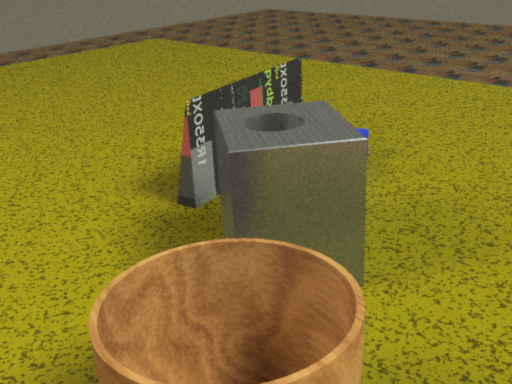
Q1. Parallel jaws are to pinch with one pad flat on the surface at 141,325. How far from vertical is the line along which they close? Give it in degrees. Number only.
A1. 87

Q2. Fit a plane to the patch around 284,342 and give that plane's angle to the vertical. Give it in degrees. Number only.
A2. 7

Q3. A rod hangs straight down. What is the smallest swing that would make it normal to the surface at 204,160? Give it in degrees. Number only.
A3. 90

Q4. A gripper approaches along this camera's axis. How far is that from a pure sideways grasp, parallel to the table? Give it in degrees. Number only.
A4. 23

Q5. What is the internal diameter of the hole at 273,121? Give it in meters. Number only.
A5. 0.028

